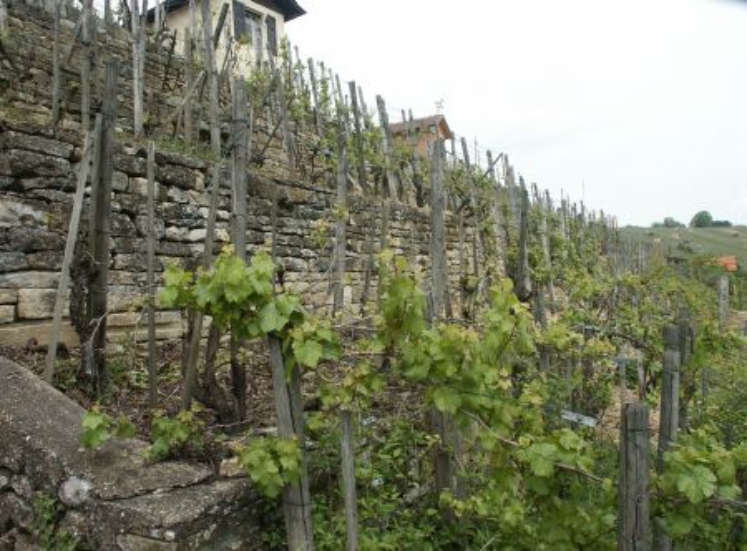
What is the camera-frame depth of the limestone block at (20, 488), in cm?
277.7
